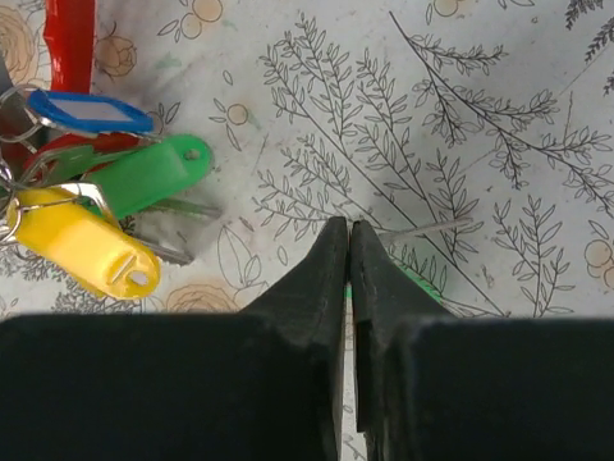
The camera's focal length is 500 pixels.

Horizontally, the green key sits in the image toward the left.
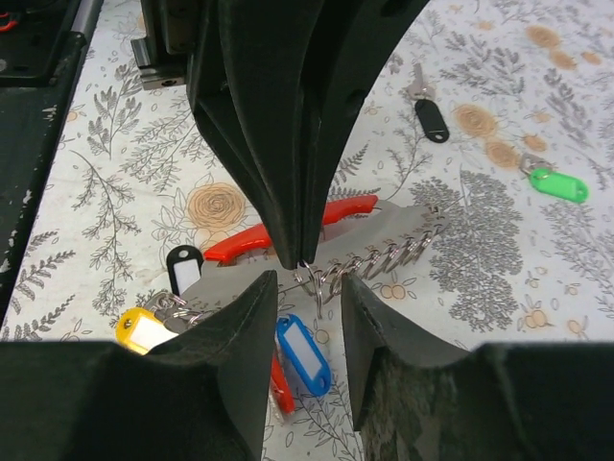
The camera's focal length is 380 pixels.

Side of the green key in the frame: right.
